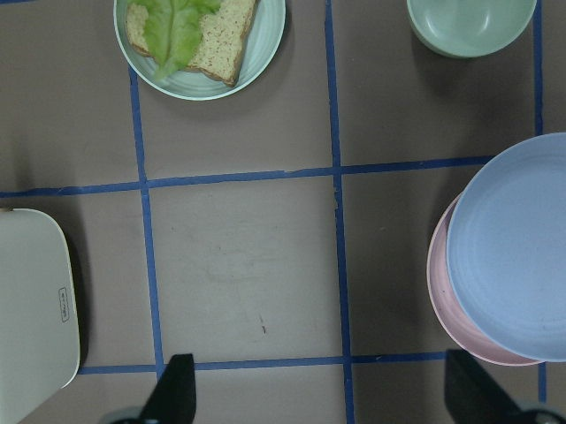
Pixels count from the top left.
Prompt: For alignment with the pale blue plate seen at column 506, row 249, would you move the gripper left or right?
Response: Right

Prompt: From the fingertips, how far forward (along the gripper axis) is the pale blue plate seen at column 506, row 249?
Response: 32.8 centimeters

